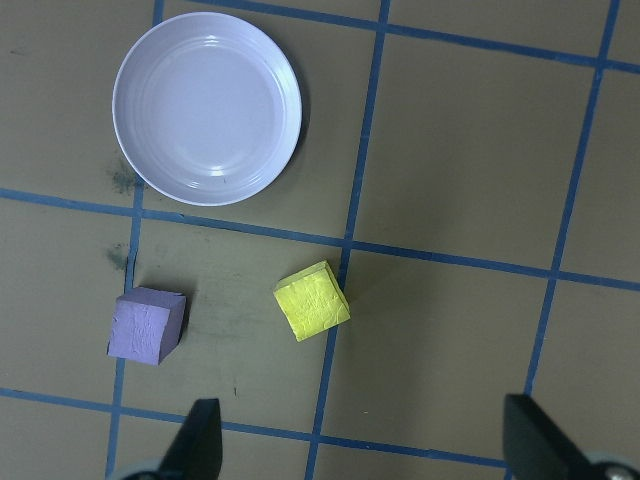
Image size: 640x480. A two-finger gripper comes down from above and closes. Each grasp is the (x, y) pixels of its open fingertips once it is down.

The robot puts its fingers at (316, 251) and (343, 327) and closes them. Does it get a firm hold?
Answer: Yes

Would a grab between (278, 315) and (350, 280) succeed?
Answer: Yes

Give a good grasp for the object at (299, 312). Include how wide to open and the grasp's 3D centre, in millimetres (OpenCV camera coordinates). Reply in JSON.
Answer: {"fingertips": [[279, 313], [348, 281]], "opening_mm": 83, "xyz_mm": [-13, 65, 502]}

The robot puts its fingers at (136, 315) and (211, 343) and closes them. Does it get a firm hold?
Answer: No

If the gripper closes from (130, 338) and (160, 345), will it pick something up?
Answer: No

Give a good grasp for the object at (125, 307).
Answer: [[111, 316], [188, 326]]

